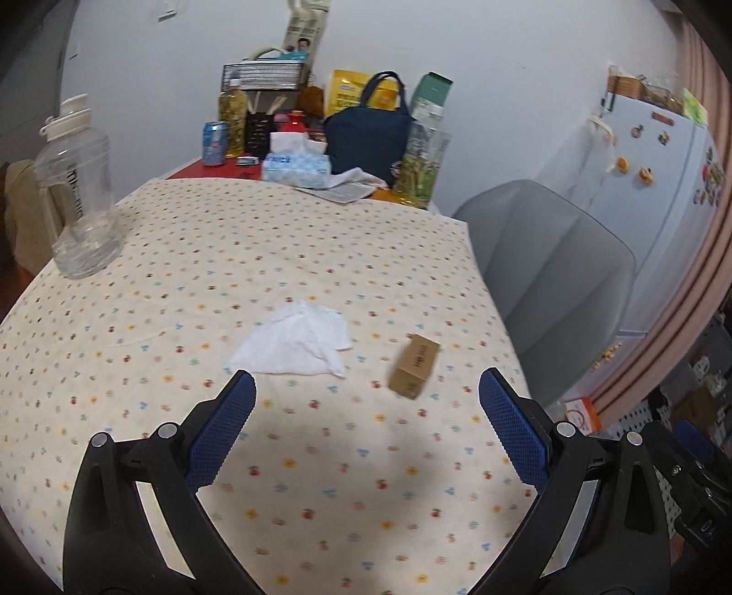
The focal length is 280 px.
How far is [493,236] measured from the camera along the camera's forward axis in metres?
0.62

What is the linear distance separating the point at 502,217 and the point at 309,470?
65.2 cm

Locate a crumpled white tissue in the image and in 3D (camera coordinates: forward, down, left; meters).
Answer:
(295,344), at (0.228, 0.043, 0.058)

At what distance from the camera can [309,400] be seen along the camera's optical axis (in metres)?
0.21

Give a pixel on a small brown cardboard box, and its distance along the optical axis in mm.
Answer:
[414,372], 213 mm

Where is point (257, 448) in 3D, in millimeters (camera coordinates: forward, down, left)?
(166, 110, 76)

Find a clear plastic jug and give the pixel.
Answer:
(78, 197)

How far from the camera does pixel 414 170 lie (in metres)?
0.55

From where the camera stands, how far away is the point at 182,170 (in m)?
0.56

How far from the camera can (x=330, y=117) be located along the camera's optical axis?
0.60 m

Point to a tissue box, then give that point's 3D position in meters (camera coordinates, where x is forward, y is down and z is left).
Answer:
(298,167), at (0.505, -0.246, 0.133)

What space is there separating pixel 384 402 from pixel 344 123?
1.942ft

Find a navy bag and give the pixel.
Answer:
(368, 133)

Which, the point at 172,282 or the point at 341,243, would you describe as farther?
the point at 341,243

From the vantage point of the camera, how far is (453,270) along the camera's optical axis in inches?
16.32

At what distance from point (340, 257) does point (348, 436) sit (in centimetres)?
23.6

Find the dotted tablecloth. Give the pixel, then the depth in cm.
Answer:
(275,256), 33.6 cm

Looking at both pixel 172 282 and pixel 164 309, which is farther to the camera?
pixel 172 282

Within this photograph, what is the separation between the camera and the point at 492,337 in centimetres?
31.3

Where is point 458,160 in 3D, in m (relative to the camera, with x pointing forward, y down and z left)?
(0.922, -0.489, -0.345)

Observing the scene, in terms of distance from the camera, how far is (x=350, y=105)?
2.164ft

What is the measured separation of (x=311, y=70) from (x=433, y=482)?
41.49 inches

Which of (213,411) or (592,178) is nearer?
(213,411)
